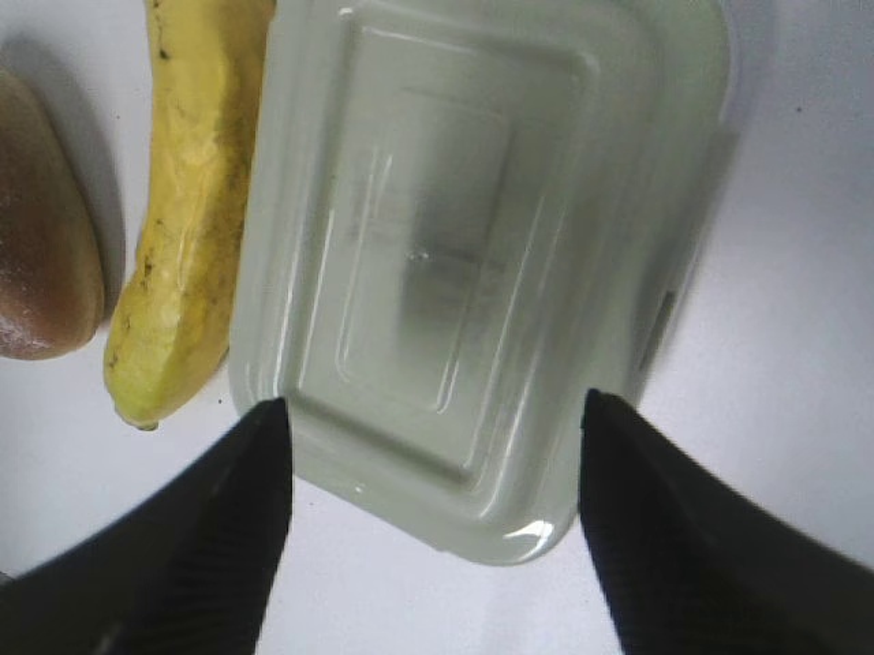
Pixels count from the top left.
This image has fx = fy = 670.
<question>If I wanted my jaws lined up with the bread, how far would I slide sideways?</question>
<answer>left by 0.136 meters</answer>
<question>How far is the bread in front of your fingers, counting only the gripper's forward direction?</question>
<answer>0.133 meters</answer>
